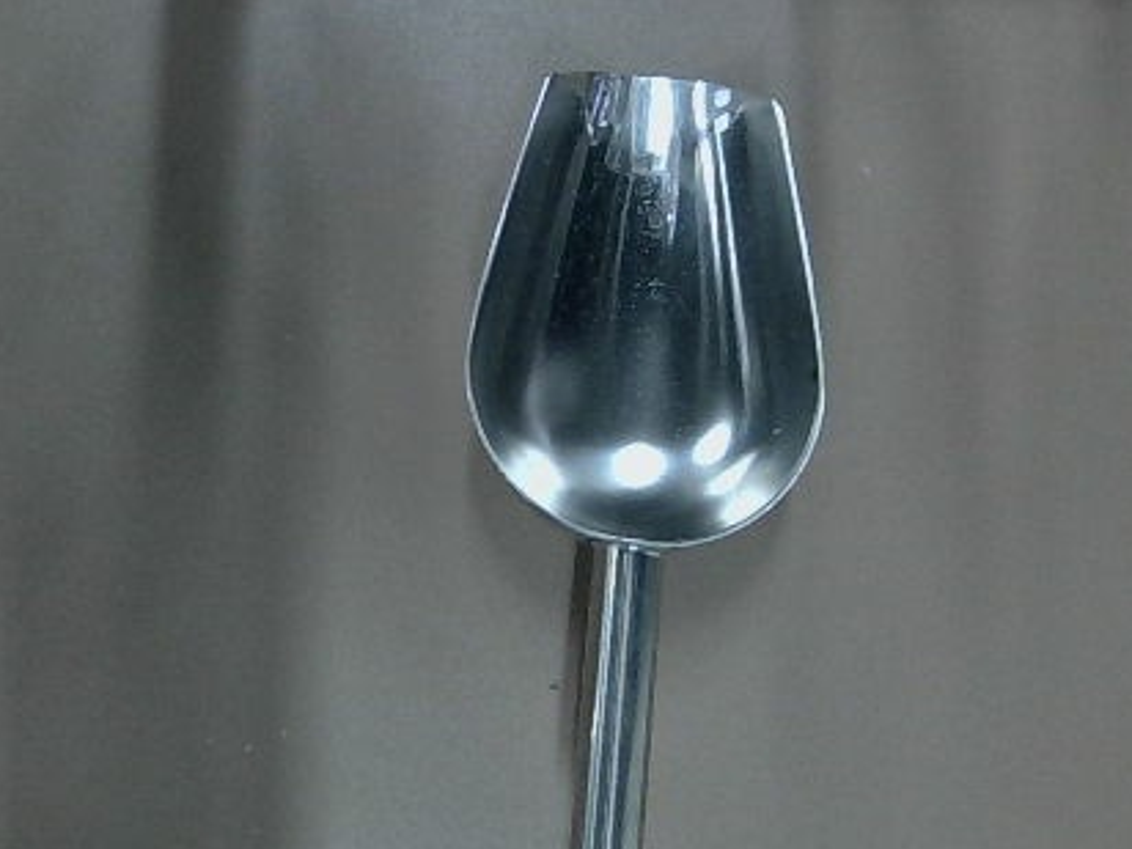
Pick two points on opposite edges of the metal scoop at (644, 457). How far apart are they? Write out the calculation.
Real size ≈ 20.4 cm
Endpoints: (644, 78), (644, 798)
Size in pixels = 798 − 78 = 720 px
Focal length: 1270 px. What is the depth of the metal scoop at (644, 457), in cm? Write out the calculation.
Depth = focal length × real size ÷ size in pixels = 1270 × 20.4 ÷ 720 = 36.0 cm
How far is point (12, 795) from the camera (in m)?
0.371
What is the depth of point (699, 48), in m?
0.393
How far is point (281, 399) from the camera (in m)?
0.382
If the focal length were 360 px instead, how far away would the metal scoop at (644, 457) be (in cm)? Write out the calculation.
Depth = focal length × real size ÷ size in pixels = 360 × 20.4 ÷ 720 = 10.2 cm
